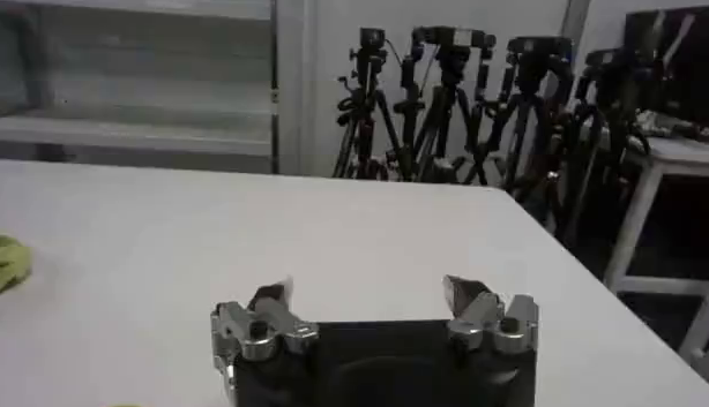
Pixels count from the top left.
Say the depth of point <81, 366>. Measure in feet. Number only.

0.9

What depth does the camera see point <539, 91> at, in feet? Number only.

4.0

What's the distance from my viewpoint to point <661, 330>, in feet? Number only.

4.5

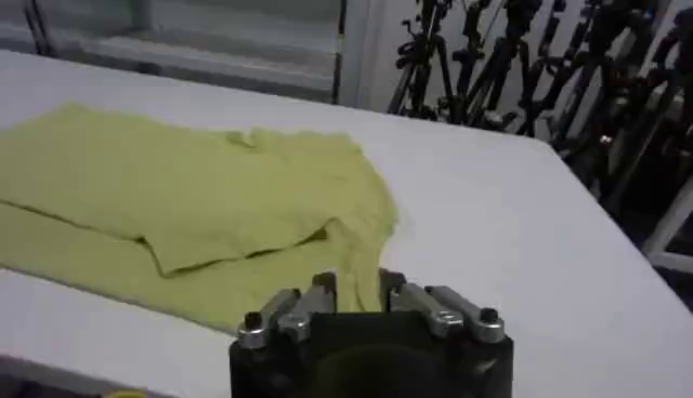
Say the depth of point <118, 223>. Measure in feet. Number only.

1.1

What depth does the camera see point <107, 279> at, in feet? Number only.

0.9

What's the distance from my viewpoint to point <447, 78>, in feet? Number only.

4.0

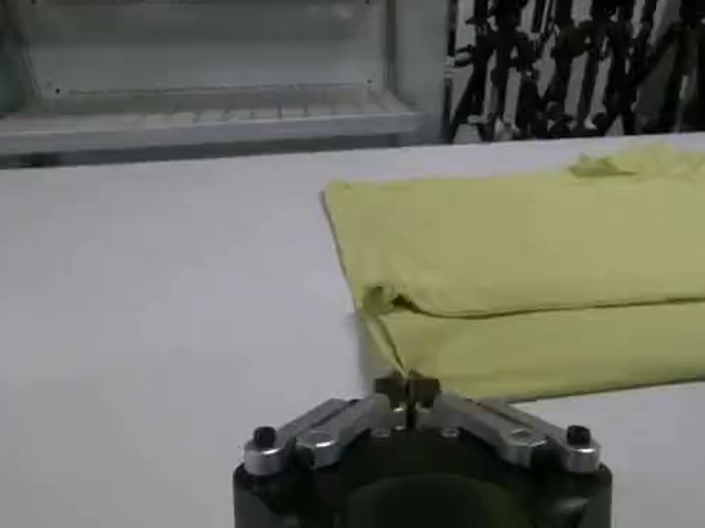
Say the depth of point <626, 412>. Measure in feet. Number only.

0.7

What depth does the camera see point <106, 355> at, in feet? Number only.

0.9

What's the distance from my viewpoint to point <431, 359>, in feet? Number only.

0.8

